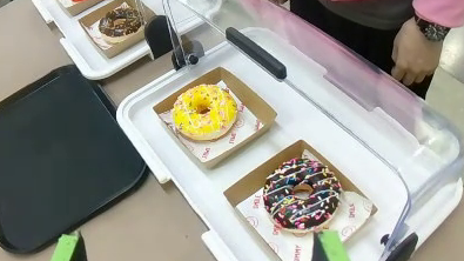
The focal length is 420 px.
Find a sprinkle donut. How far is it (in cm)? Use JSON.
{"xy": [303, 189], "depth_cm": 47.7}
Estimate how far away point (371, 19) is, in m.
0.676
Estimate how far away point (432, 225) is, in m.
0.420
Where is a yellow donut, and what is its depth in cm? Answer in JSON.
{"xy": [203, 113], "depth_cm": 61.6}
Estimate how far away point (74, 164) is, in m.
0.645
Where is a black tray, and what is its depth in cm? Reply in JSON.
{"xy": [55, 160], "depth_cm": 65.8}
